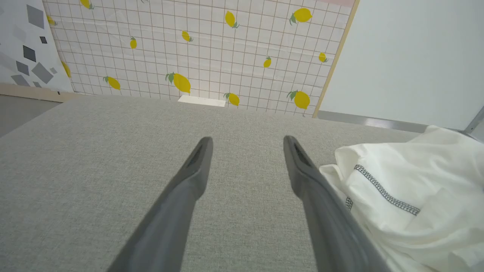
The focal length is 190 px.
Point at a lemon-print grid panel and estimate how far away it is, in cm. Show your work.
Pixel: (196, 49)
Endpoints: (60, 58), (333, 58)
Size in the image = 333 − 60 = 273 px
Physical size ≈ 126.5 cm
Distance from the camera = focal length × physical size / size in the image = 190 × 126.5 / 273 = 88.0 cm
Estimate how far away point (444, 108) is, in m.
1.106
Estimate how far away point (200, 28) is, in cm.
76.6
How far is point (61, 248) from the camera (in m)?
0.152
